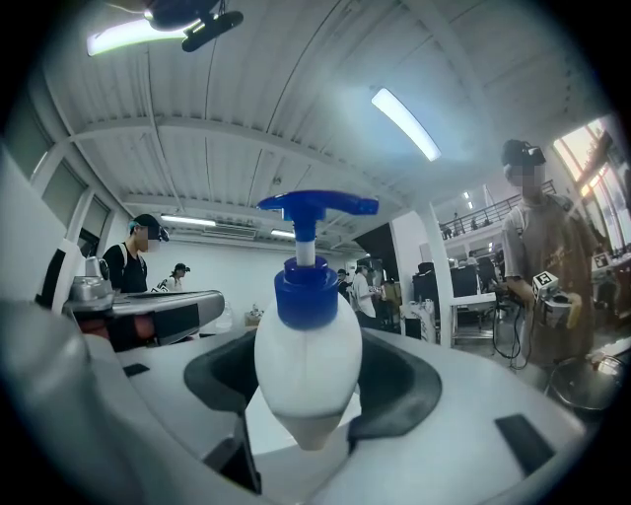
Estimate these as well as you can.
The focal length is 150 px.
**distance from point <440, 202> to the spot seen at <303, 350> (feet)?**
17.9 ft

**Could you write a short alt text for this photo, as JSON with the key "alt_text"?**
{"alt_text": "Fisheye view from a gripper in a busy workshop, with people in caps around the room and bright lights on the ceiling"}

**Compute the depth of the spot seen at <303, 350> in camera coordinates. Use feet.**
0.2 ft

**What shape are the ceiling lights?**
The ceiling lights are long, narrow strips.

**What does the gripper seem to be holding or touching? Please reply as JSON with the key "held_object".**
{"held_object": "white pump bottle with a blue top"}

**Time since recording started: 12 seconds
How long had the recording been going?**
12 seconds

